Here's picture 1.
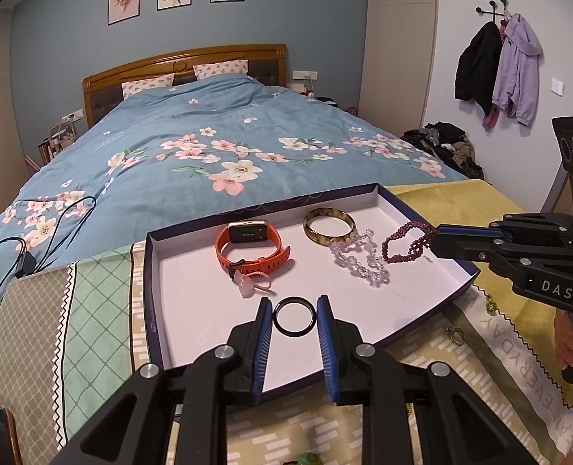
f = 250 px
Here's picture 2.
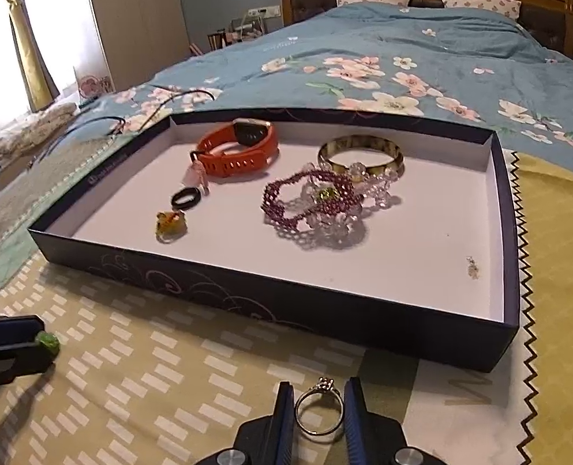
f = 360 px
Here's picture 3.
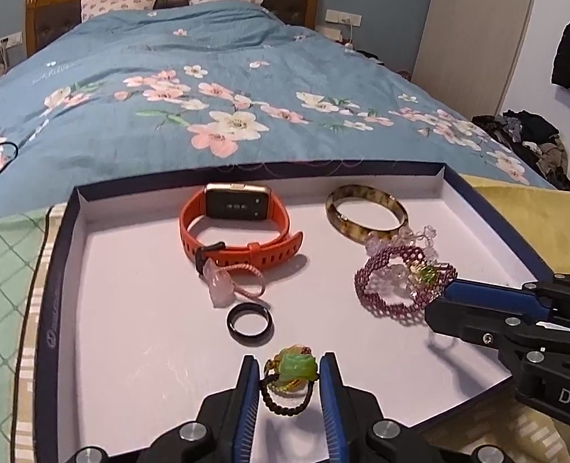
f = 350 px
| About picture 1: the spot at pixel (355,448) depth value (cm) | 11.4 |
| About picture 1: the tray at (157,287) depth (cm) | 20.8 |
